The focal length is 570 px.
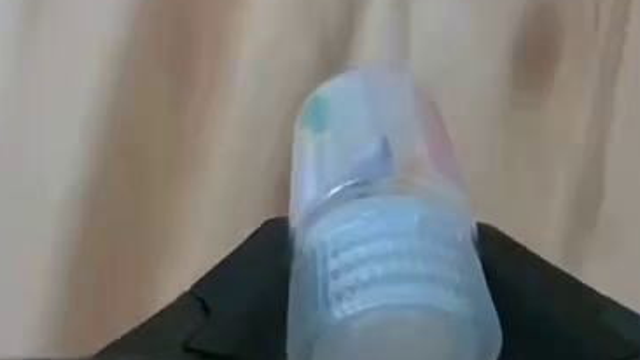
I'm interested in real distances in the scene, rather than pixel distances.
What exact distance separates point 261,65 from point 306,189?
0.116m

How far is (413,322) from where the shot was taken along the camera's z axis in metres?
0.081

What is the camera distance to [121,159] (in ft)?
0.689

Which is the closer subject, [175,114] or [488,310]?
[488,310]

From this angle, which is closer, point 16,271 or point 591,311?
point 591,311

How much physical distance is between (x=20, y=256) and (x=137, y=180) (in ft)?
0.170

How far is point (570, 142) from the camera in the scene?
20.1 centimetres

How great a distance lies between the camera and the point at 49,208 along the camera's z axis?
21.1cm

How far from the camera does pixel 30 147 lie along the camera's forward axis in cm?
21.2

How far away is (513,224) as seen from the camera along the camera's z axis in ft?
0.664

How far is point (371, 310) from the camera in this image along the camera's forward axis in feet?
0.262

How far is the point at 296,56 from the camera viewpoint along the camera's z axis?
20.6 centimetres

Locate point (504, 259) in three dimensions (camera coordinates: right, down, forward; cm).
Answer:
(2.9, 1.2, 8.7)

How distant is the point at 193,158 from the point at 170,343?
150 millimetres

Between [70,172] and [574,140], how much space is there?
7.26 inches

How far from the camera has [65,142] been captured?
211mm

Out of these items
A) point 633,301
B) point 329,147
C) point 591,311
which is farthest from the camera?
point 633,301

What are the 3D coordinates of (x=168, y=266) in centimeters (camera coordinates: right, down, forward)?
(-5.5, 3.1, 20.9)

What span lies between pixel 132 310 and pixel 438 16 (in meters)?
0.155

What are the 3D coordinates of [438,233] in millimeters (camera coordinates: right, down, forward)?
(18, 8, 87)

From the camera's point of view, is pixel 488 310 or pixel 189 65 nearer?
pixel 488 310

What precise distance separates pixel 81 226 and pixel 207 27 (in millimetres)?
87

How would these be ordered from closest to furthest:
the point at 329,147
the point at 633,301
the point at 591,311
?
the point at 591,311 < the point at 329,147 < the point at 633,301
